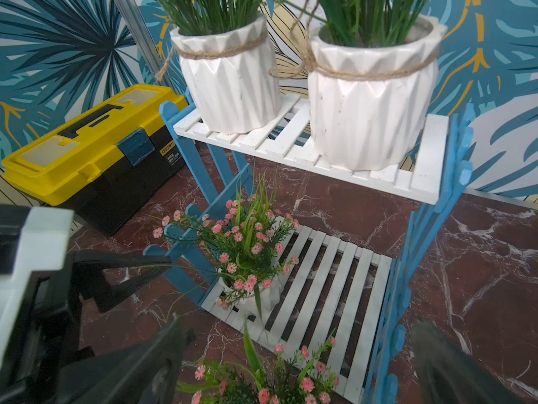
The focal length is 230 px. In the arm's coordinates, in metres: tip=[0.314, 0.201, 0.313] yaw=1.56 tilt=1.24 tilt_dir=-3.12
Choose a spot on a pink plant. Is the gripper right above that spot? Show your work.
Pink plant: at (307, 384)
Going straight down, the gripper lands at: (311, 387)
Offset right in the picture: about -0.003 m
Offset up in the picture: about 0.002 m
Picture right, in the arm's axes = (cos(yaw), sin(yaw)) = (cos(1.56), sin(1.56)) = (0.011, 1.000)
Picture up, in the arm's axes = (-sin(yaw), cos(yaw)) = (-1.000, 0.011)
Move = offset right * picture right + offset up * picture up = -0.003 * (0.011, 1.000) + 0.002 * (-1.000, 0.011) = (-0.002, -0.003) m
Target = tip + move = (0.314, 0.201) + (-0.002, -0.003) = (0.312, 0.198) m
Length of the move = sqrt((-0.002)^2 + (-0.003)^2) = 0.004 m
Lined up (within 0.02 m)? 0.004 < 0.02, so yes
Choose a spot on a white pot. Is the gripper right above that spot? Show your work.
White pot: at (368, 116)
Going straight down, the gripper lands at: (311, 387)
Offset right in the picture: about 0.047 m
Offset up in the picture: about 0.110 m
Picture right, in the arm's axes = (cos(yaw), sin(yaw)) = (cos(1.56), sin(1.56)) = (0.011, 1.000)
Picture up, in the arm's axes = (-sin(yaw), cos(yaw)) = (-1.000, 0.011)
Move = offset right * picture right + offset up * picture up = 0.047 * (0.011, 1.000) + 0.110 * (-1.000, 0.011) = (-0.109, 0.048) m
Target = tip + move = (0.314, 0.201) + (-0.109, 0.048) = (0.205, 0.249) m
Length of the move = sqrt((-0.109)^2 + 0.048^2) = 0.119 m
Lined up (within 0.02 m)? 0.119 >= 0.02, so no
